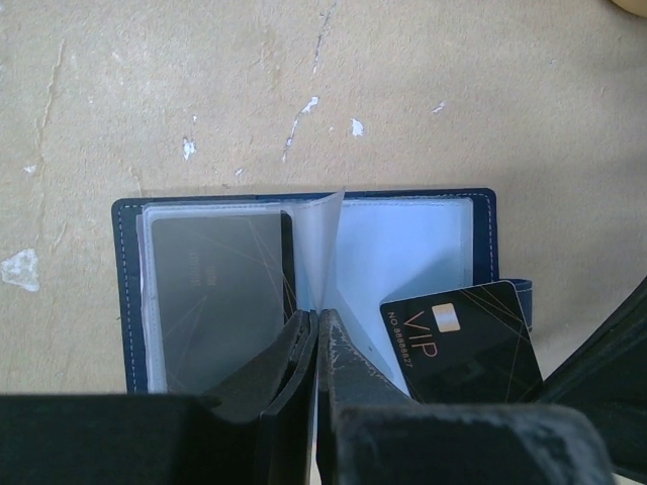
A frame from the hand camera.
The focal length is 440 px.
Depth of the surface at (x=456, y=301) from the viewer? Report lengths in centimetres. 15.8 cm
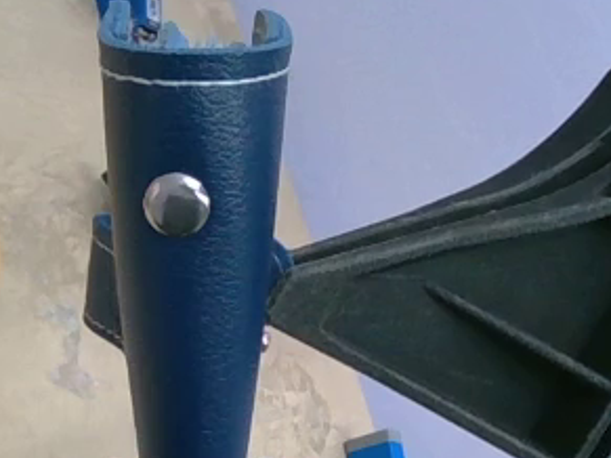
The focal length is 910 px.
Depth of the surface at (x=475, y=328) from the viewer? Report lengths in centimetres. 20.2 cm
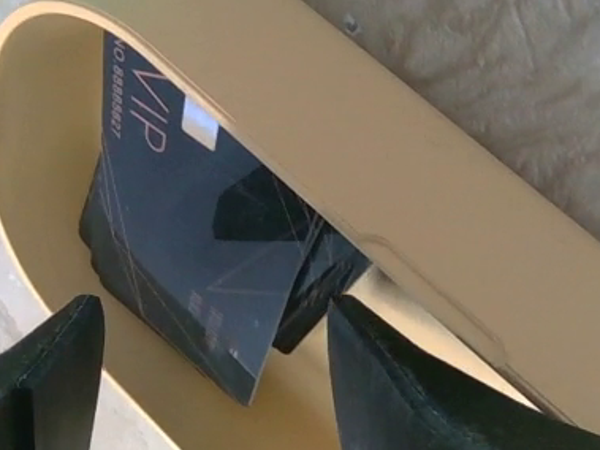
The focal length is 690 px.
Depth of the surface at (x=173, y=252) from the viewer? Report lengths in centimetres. 15.4 cm
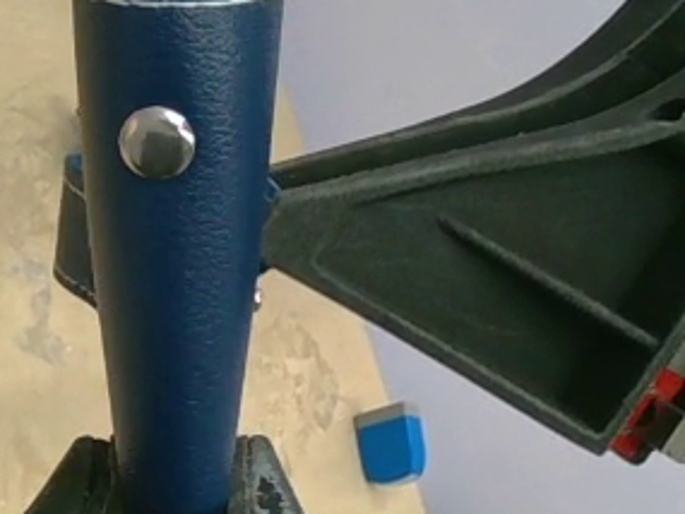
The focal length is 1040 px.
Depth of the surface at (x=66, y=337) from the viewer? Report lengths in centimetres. 51.5 cm
